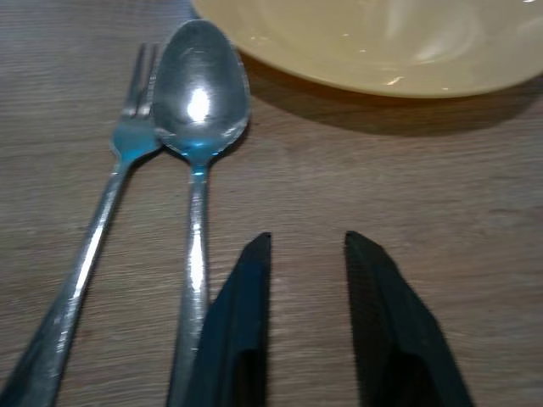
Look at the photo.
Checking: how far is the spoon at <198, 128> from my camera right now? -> Around 12.6 cm.
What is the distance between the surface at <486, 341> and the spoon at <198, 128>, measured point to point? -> approx 11.4 cm
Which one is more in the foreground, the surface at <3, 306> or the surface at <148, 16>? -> That's the surface at <3, 306>.
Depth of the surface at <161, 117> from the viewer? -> 12.8 cm from the camera.
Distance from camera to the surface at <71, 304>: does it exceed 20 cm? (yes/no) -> no
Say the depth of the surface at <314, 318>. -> I'd say 9.8 cm.
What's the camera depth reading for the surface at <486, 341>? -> Around 9.7 cm.
